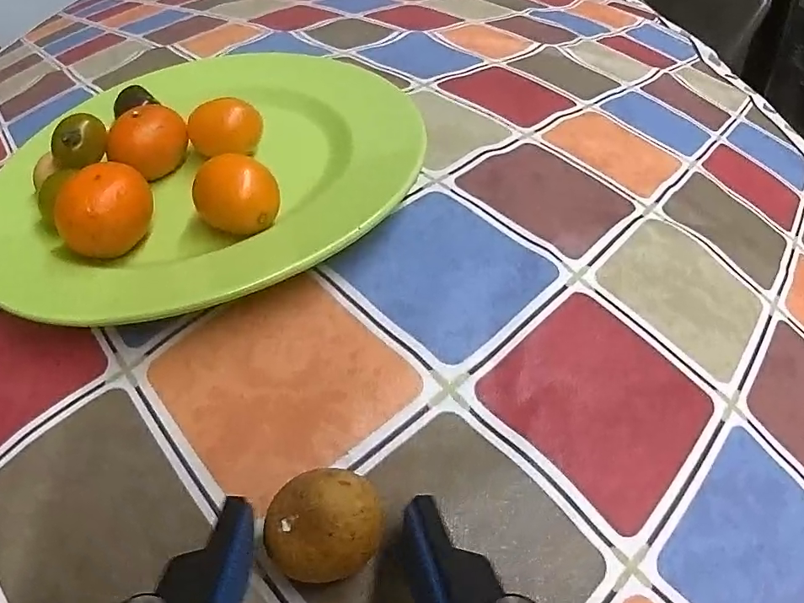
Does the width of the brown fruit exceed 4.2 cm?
nope
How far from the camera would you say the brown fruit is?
It's roughly 10.8 cm from the lens.
